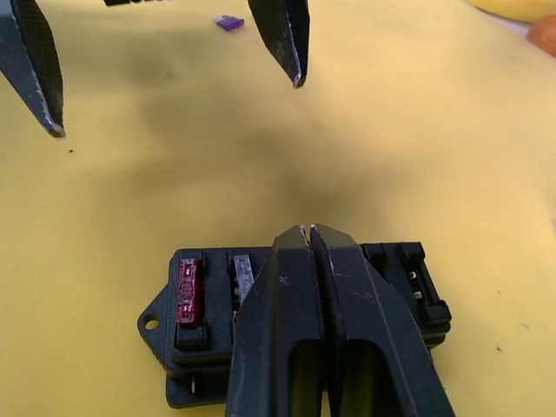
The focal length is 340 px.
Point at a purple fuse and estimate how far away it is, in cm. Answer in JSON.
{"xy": [229, 22], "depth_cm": 24.5}
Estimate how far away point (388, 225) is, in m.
0.158
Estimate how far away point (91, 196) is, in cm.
13.7
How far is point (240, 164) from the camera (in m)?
0.164
